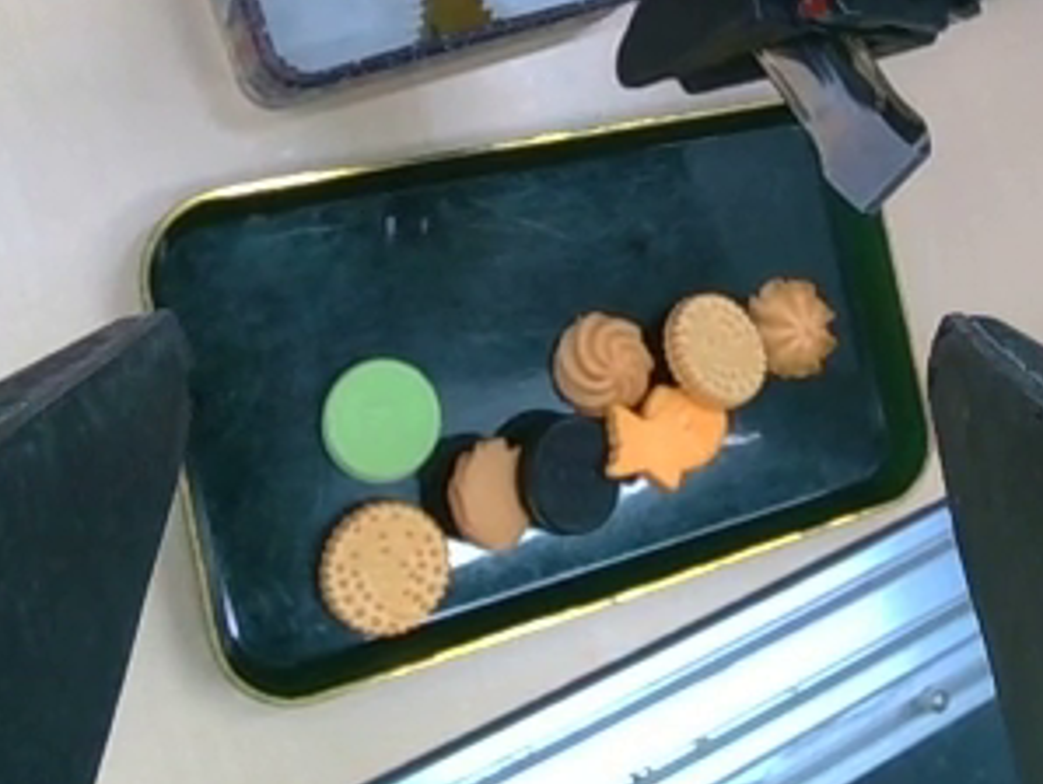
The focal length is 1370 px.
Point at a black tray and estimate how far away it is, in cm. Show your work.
Pixel: (449, 267)
Edge pixels: (498, 150), (584, 604)
Span in the image = √((584 − 498)² + (604 − 150)²) = 462 px
True span ≈ 18.1 cm
Depth = focal length × true span / span in the image = 1370 × 18.1 / 462 = 53.7 cm
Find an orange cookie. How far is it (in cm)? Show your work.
Pixel: (386, 547)
Edge pixels: (383, 502), (383, 635)
Span in the image = 635 − 502 = 133 px
True span ≈ 4.7 cm
Depth = focal length × true span / span in the image = 1370 × 4.7 / 133 = 48.4 cm
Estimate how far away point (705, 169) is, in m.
0.591
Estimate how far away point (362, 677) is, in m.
0.485
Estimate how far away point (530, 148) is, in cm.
54.2
